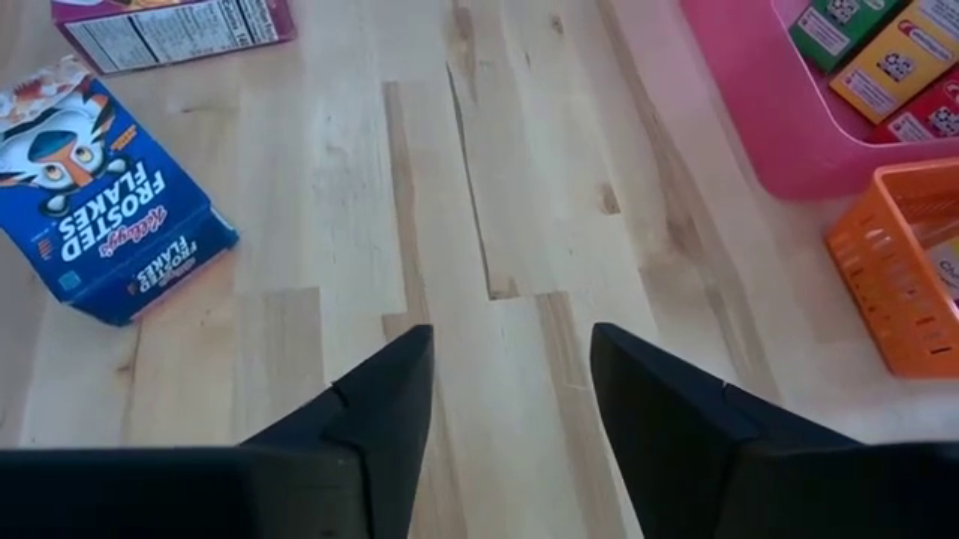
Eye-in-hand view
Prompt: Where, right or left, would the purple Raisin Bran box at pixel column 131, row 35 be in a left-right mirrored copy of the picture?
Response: right

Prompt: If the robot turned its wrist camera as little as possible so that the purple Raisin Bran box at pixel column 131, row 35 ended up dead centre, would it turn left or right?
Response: left

